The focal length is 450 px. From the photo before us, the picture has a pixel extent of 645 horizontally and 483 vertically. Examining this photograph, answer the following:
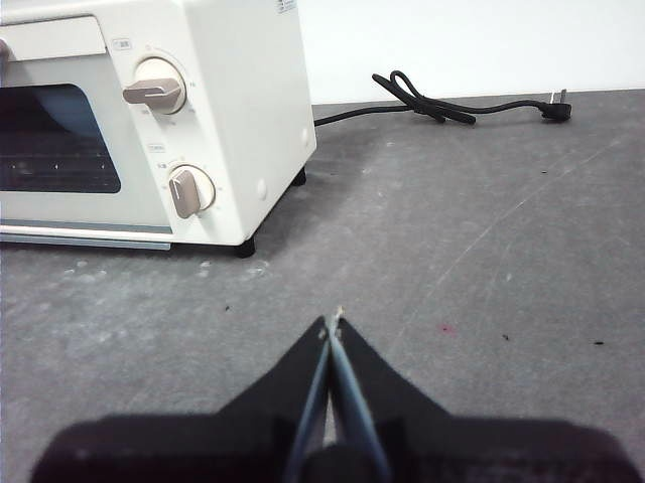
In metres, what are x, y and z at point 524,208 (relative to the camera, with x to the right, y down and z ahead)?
(0.176, -0.028, 0.414)

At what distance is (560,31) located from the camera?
2.112 feet

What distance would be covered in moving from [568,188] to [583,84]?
0.334 meters

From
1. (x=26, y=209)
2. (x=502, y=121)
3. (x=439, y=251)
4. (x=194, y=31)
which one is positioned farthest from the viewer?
(x=502, y=121)

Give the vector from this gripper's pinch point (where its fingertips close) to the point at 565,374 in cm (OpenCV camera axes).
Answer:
(13.2, 5.0, 12.3)

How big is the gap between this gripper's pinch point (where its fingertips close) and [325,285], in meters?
0.219

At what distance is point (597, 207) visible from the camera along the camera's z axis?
0.401 metres

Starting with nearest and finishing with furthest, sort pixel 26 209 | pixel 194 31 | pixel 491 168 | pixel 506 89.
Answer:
1. pixel 194 31
2. pixel 26 209
3. pixel 491 168
4. pixel 506 89

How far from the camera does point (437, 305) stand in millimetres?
318

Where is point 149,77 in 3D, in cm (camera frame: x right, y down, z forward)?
(-11.8, -10.6, 29.7)

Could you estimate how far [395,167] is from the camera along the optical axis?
525 millimetres

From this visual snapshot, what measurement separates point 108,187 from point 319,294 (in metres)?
0.192

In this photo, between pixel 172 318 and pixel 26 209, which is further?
pixel 26 209

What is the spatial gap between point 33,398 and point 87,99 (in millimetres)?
205

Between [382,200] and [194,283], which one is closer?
[194,283]

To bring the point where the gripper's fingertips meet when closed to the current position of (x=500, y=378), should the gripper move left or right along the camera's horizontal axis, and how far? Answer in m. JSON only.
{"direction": "right", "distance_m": 0.097}

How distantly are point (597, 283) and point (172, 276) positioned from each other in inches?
12.84

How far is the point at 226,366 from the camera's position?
0.291 metres

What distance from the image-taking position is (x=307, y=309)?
330mm

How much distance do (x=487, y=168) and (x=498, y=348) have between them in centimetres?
26.8

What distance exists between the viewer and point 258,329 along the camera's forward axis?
31.7 cm

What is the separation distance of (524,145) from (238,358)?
42.0cm

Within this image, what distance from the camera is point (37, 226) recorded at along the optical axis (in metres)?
0.415

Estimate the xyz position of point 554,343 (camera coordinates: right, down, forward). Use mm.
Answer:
(136, 63, 277)

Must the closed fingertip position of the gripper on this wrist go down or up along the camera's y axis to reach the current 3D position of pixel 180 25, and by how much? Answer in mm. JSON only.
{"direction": "up", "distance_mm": 155}

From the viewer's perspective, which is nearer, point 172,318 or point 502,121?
point 172,318

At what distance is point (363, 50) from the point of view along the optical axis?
0.718m
